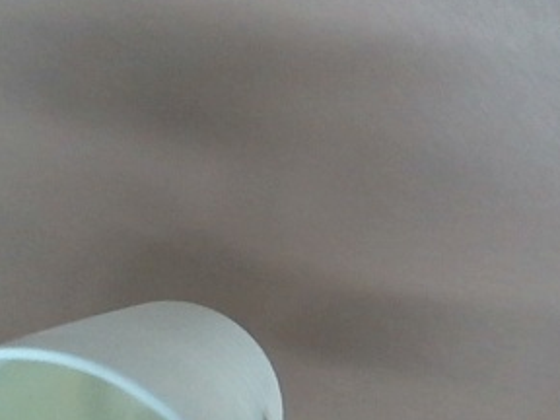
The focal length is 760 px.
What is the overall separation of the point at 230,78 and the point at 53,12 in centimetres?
6.2

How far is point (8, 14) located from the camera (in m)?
0.250

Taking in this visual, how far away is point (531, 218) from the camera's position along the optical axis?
0.237m

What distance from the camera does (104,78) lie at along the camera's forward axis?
0.818 feet

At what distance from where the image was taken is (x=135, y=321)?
0.166 metres

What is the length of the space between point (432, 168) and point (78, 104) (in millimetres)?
118

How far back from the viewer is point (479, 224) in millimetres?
240

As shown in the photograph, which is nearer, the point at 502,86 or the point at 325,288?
the point at 502,86

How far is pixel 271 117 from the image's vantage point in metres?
0.243

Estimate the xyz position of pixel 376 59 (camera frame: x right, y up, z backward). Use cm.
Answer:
(3.0, 4.7, -23.5)

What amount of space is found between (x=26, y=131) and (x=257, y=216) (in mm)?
84

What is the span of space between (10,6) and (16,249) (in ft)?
0.270

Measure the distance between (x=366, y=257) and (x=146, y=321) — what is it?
9.9cm

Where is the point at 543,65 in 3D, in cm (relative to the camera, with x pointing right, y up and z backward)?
(8.1, 4.5, -22.7)

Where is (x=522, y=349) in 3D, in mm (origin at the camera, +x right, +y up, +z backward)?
(80, -46, -246)

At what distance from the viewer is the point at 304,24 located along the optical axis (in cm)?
23.6

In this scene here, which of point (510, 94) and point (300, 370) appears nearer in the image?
point (510, 94)

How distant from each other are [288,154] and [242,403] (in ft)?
0.359

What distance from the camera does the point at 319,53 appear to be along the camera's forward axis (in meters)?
0.237

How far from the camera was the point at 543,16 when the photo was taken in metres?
0.224

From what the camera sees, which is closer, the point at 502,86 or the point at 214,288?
the point at 502,86
